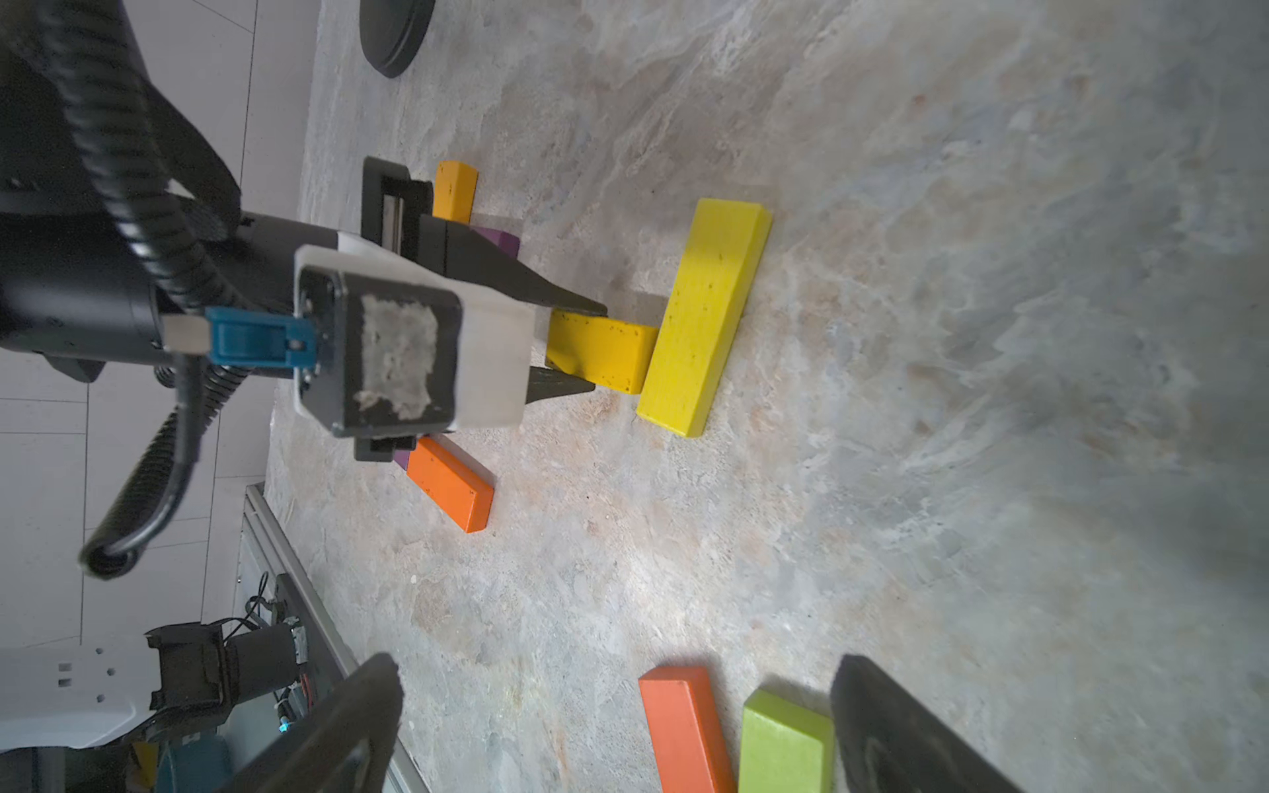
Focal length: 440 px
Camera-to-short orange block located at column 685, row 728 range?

approx. 18.9 centimeters

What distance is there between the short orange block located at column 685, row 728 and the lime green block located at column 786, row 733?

approx. 4.5 centimeters

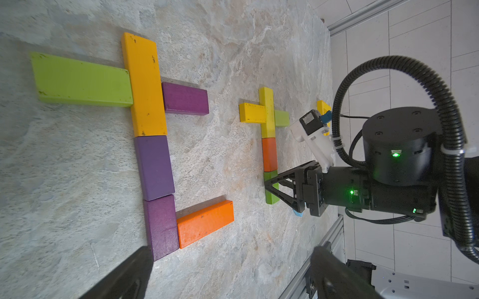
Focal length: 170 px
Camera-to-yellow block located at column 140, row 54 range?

approx. 16.0 centimeters

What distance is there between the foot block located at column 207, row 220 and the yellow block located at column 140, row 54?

approx. 18.4 centimeters

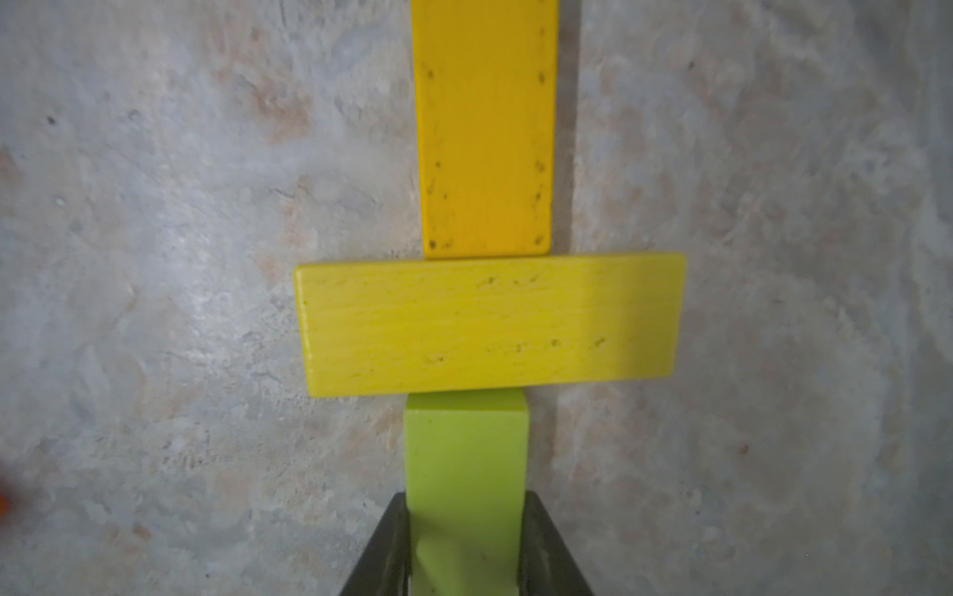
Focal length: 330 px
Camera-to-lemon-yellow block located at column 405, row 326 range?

approx. 7.9 centimeters

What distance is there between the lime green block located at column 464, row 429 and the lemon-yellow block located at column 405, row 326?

approx. 2.7 centimeters

